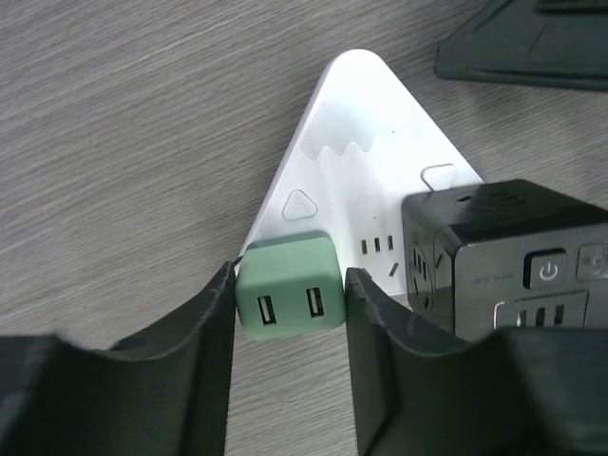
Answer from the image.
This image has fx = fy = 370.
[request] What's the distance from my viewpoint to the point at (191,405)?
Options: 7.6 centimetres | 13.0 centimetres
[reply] 7.6 centimetres
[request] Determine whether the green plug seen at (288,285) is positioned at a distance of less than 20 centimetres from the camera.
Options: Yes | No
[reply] Yes
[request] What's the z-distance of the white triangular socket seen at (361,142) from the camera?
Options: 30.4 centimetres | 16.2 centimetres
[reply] 16.2 centimetres
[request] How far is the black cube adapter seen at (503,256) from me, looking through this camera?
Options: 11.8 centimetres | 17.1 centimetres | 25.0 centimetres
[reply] 11.8 centimetres
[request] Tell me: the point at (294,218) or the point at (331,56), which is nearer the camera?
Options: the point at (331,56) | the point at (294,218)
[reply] the point at (294,218)
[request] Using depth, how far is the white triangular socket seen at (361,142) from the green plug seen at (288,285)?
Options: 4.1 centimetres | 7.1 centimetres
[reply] 7.1 centimetres
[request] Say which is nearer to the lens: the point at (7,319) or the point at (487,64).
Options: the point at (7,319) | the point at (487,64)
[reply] the point at (487,64)
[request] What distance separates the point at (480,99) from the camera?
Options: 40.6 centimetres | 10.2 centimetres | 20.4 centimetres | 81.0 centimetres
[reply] 20.4 centimetres
